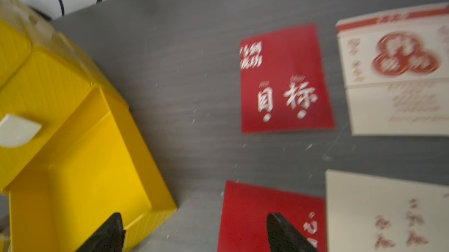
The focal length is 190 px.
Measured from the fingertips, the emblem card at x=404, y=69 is 25.1 centimeters away.
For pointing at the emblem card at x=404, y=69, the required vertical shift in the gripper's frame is up.
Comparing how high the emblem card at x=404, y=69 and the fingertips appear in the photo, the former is higher.
